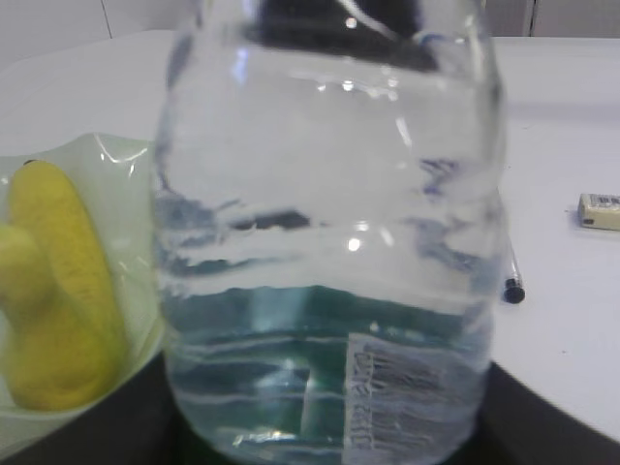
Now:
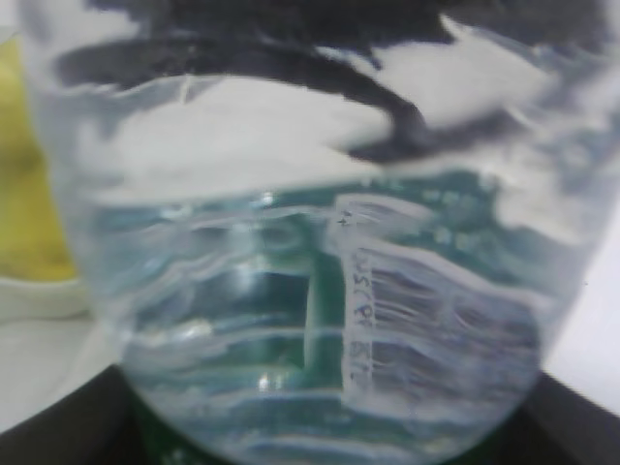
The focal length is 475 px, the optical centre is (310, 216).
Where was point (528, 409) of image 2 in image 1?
on the gripper
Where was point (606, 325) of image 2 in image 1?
[594, 377]
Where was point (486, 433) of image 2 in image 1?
on the gripper
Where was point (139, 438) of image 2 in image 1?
on the gripper
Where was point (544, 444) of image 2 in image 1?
on the gripper
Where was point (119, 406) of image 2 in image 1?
on the gripper
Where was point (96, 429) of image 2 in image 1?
on the gripper
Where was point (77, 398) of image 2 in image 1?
on the gripper
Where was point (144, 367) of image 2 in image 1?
on the gripper
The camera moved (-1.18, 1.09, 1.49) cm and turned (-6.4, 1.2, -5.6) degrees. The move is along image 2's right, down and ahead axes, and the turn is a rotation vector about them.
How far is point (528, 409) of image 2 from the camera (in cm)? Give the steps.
Match in image 1: it moves with the camera, so can't triangulate
Estimated depth ~ 7.4 cm
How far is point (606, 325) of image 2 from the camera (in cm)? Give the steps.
Match in image 1: (594, 377)
Lens distortion: small
Without the rotation = (594, 377) rotated by (6.4, -1.2, 5.6) degrees = (558, 343)
Parallax in x = 558 - 606 = -48 px
Pixels from centre = 558 - 310 = 248 px
Depth = (focal length * move right - pixels from centre * move ahead) / parallax = (475 * (-1.18) - 248 * 1.49) / (-48) = (-560.5 - 369.52) / (-48) = -930.02 / (-48) = 19.4 cm
